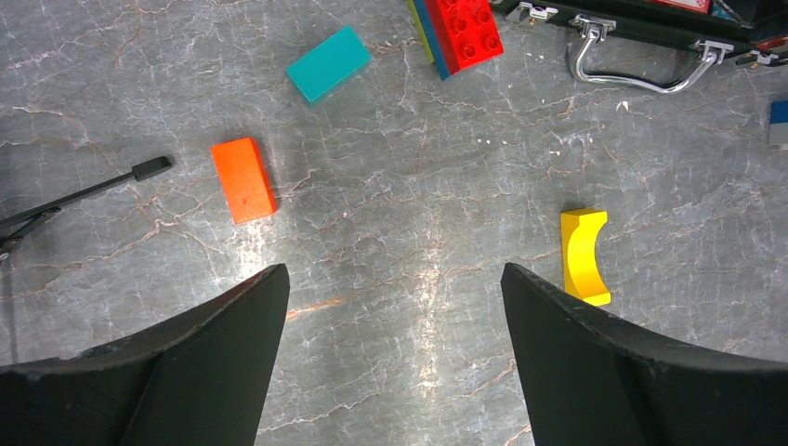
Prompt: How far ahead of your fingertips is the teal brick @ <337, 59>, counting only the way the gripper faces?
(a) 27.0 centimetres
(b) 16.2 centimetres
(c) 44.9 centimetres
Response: (b) 16.2 centimetres

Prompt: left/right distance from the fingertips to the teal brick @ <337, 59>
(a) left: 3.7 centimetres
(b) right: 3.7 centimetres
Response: (a) left: 3.7 centimetres

